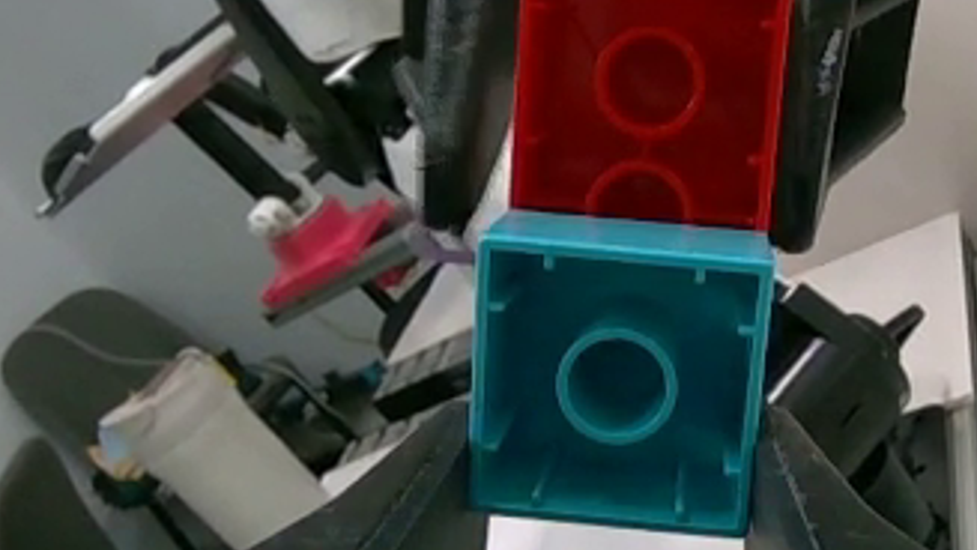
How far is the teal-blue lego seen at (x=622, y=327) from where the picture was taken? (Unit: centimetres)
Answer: 12.8 cm
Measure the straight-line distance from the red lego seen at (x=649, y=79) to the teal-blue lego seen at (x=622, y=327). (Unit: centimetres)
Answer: 3.2 cm
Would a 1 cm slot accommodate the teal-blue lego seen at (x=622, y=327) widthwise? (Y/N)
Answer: N
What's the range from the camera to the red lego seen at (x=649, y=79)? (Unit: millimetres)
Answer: 141 mm
